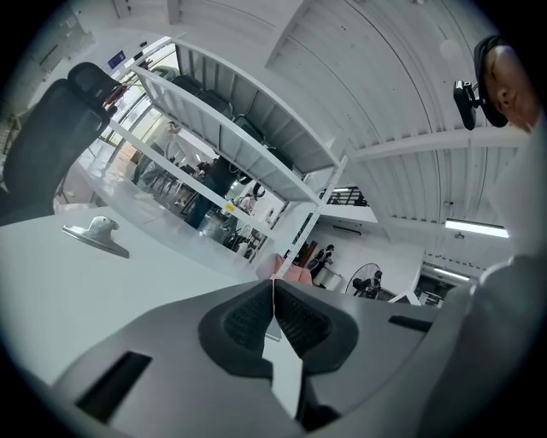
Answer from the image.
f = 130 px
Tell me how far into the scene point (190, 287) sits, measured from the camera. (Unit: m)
about 0.323 m

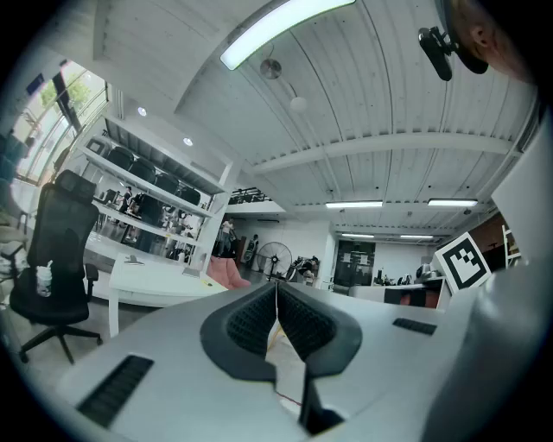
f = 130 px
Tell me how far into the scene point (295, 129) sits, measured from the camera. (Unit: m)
about 1.873 m

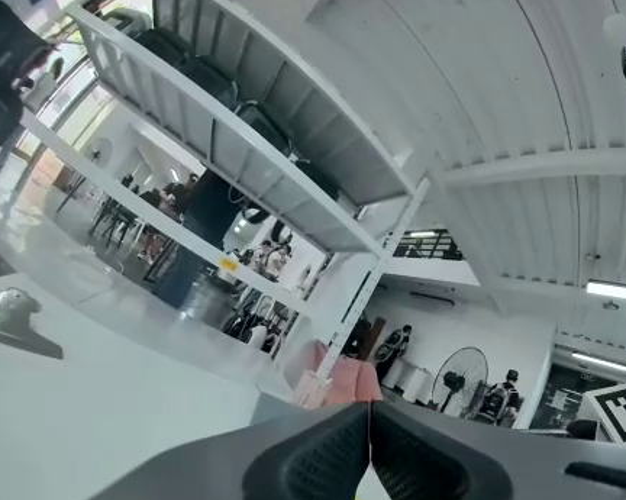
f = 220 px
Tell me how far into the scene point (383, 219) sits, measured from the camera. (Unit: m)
about 1.448 m

